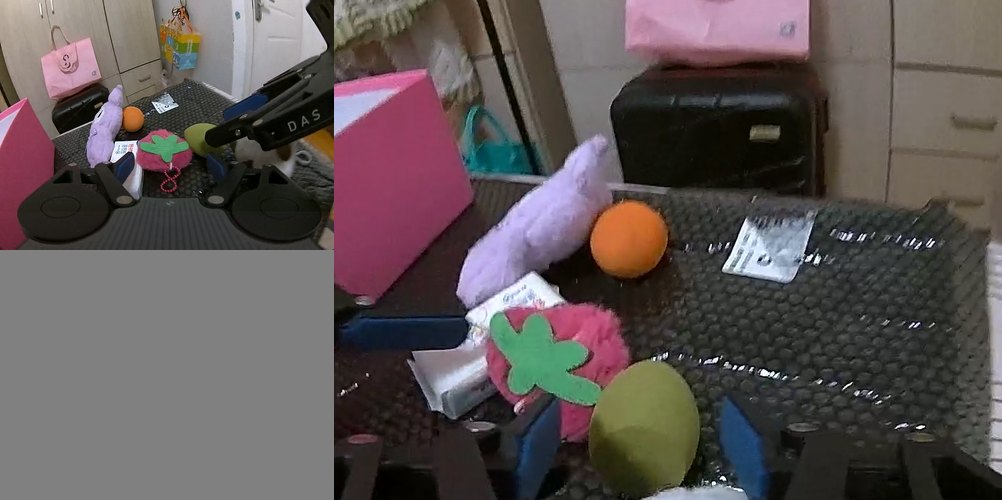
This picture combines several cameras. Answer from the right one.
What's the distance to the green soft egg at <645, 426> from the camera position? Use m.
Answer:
Around 0.174 m.
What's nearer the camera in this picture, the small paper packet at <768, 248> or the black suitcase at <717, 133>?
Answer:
The small paper packet, I think.
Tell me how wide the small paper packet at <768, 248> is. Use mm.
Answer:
Maybe 38 mm.
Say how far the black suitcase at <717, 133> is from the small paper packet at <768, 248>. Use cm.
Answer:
Straight line: 60.3 cm.
